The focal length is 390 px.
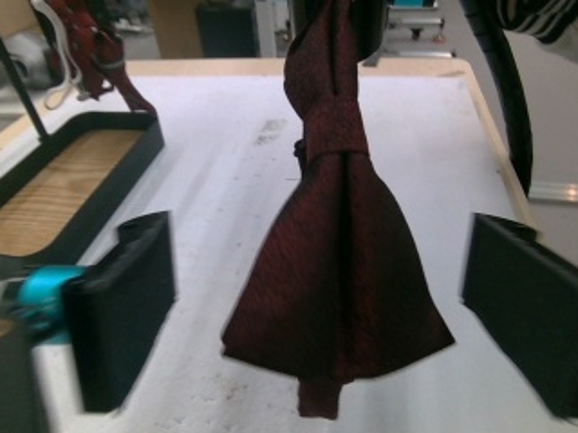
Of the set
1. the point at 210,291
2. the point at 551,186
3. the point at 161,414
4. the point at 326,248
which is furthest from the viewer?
the point at 551,186

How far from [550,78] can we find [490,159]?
1603 mm

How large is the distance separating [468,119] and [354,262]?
0.371 m

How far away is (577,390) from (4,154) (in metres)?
0.501

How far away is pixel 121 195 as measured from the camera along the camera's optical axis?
1.087 ft

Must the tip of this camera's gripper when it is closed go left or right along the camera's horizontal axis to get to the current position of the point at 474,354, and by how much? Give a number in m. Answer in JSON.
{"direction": "right", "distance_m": 0.094}

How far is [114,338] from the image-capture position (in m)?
0.070

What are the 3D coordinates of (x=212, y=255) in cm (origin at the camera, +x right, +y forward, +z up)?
(-5.5, 28.1, -2.8)

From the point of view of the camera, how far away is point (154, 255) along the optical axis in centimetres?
8.8

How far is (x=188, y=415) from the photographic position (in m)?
0.199

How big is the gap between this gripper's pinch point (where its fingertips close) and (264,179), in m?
0.236

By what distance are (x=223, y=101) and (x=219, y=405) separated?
355 millimetres

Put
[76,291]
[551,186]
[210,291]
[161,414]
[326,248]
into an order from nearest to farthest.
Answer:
[76,291], [326,248], [161,414], [210,291], [551,186]

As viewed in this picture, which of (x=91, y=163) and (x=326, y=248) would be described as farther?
(x=91, y=163)

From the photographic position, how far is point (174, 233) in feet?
0.987

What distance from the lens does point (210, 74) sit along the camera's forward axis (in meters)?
0.559

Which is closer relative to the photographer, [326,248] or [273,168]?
[326,248]

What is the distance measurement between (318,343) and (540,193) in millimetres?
1240

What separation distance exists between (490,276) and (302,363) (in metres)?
0.048

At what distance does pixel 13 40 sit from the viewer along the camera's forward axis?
1.950m

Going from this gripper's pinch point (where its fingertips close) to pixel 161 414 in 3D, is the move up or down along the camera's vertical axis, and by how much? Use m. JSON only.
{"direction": "down", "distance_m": 0.095}

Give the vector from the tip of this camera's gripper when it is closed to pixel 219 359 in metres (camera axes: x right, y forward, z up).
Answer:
(-0.046, 0.107, -0.074)

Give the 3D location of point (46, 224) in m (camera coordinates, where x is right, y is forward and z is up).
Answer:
(-0.192, 0.304, -0.006)

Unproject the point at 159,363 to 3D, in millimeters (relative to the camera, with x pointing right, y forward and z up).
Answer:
(-74, 221, -84)

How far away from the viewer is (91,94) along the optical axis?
369 millimetres

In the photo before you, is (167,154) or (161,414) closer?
(161,414)

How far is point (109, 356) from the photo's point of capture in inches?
2.69
